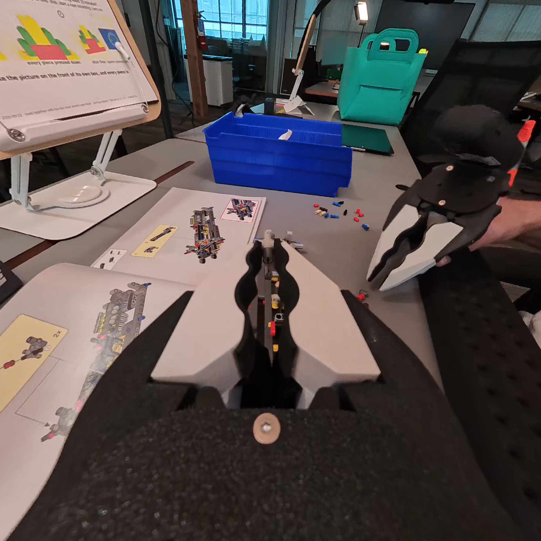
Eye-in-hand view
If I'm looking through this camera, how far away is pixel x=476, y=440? 6.7 inches or so.
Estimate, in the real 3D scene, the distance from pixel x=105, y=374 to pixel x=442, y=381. About 10.5 inches.
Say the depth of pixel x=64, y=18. It's about 11.4 inches away.
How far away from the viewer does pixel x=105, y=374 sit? Roughly 2.5 inches.
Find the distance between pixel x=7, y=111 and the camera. Pixel x=7, y=111 sits about 9.4 inches away.
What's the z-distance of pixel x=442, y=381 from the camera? Approximately 8.4 inches.
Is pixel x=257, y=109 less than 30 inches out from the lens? No.
